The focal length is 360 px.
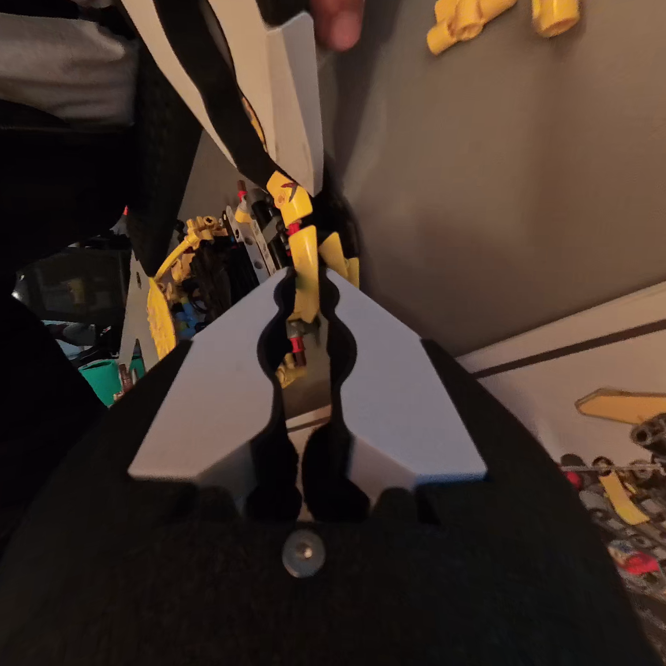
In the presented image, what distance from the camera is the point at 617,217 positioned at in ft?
0.291

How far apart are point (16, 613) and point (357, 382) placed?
65 mm

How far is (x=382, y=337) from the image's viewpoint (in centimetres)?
9.8

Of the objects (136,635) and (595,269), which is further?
(595,269)

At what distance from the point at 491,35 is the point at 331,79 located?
0.076 m

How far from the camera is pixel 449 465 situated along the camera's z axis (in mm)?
69

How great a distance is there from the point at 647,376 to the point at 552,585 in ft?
0.197

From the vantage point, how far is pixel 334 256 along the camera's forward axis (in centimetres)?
14.8

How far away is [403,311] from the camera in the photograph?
0.485 ft

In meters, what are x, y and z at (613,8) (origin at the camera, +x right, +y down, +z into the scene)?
(0.063, -0.074, 0.080)

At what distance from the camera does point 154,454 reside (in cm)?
6.7

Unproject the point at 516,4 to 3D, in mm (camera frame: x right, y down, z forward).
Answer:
(49, -90, 93)

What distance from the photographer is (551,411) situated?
107 millimetres

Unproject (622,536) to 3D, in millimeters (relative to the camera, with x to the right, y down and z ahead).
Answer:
(73, 51, 100)

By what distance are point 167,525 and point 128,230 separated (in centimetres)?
54.1

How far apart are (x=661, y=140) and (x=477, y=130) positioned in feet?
0.148

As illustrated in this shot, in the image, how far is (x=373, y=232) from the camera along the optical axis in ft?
0.499

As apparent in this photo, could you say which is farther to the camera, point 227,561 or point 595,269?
point 595,269

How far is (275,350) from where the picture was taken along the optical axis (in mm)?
103

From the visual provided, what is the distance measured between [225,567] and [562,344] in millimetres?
97
